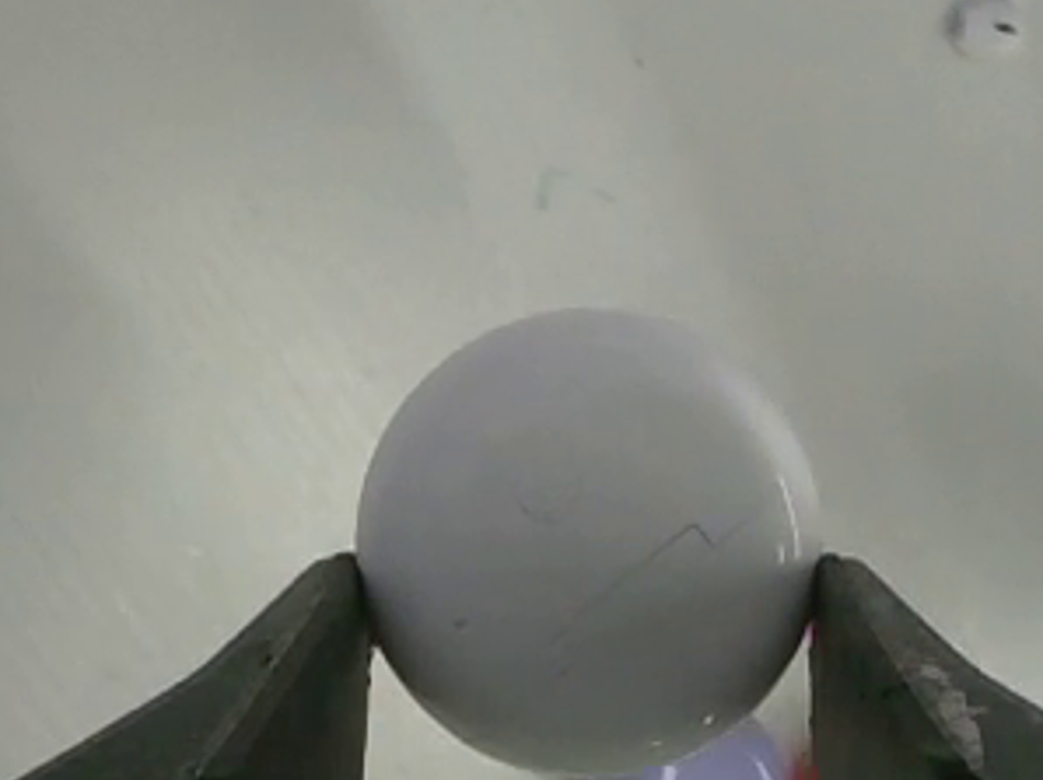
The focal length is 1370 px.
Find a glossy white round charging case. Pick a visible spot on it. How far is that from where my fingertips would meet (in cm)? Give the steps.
Where the fingertips would meet: at (587, 575), depth ~ 14.9 cm
Glossy white round charging case: at (589, 487), depth ~ 13.4 cm
Forward = object depth - fingertip depth = 13.4 - 14.9 = -1.5 cm
Right of the fingertips ~ 0.0 cm
Down from the fingertips ~ -1.1 cm
Straight-line distance = sqrt(forward**2 + right**2 + down**2) = sqrt((-1.5)**2 + 0.0**2 + (-1.1)**2) = 1.9 cm
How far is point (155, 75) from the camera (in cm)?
23.2
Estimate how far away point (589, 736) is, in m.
0.137
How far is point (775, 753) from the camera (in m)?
0.303
